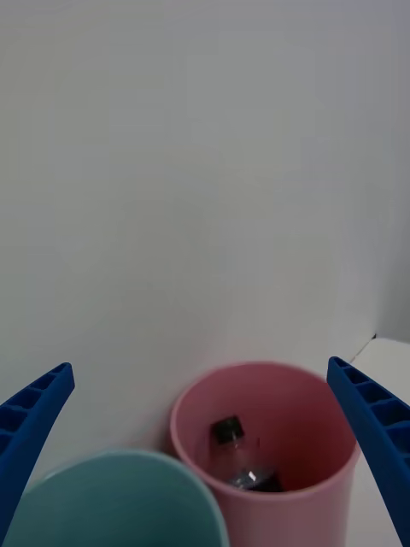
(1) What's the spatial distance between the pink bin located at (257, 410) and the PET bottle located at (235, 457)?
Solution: approximately 58 mm
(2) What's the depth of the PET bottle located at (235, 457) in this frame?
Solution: approximately 380 mm
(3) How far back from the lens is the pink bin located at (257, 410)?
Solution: approximately 387 mm
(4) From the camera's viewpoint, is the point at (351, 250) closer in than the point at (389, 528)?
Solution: no
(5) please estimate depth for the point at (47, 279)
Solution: approximately 229 mm
